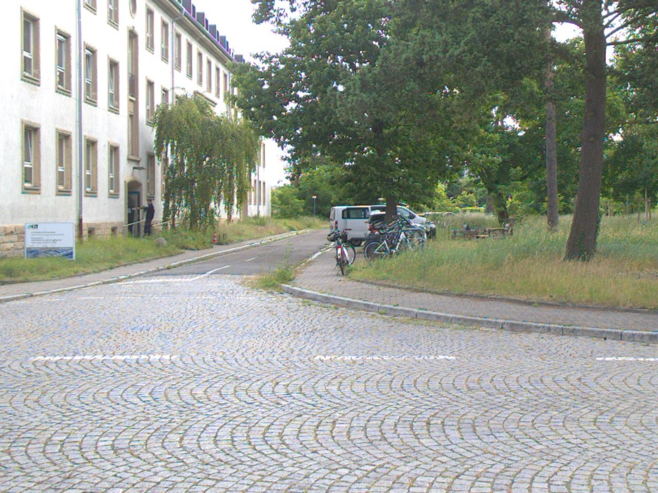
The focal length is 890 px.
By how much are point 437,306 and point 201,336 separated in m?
4.41

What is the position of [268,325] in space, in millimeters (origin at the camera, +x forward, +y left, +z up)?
(12430, 823, -1037)

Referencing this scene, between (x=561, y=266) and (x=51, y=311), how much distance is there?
32.5 ft

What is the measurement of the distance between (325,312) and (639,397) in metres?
7.54

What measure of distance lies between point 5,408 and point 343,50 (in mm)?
24966

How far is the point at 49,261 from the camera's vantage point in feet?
75.4

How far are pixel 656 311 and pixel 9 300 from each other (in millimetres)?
12233

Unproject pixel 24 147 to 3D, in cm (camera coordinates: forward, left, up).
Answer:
(2941, 972, 304)

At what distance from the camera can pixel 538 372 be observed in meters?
8.25

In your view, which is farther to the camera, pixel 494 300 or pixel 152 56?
pixel 152 56

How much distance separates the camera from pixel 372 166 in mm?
32449

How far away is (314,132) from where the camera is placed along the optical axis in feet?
106

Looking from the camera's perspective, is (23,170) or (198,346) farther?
(23,170)

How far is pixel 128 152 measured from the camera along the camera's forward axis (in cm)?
4097

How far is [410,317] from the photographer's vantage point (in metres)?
13.5

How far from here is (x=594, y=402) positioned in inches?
269

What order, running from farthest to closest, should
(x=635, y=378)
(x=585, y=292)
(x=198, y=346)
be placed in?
(x=585, y=292), (x=198, y=346), (x=635, y=378)

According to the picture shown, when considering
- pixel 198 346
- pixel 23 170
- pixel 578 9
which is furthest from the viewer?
pixel 23 170

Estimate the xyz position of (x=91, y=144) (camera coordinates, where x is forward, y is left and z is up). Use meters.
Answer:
(36.55, 9.49, 3.93)

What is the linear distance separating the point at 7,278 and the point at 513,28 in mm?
12915

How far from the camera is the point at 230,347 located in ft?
33.3

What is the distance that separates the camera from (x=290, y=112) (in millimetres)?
33515

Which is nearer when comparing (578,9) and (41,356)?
(41,356)
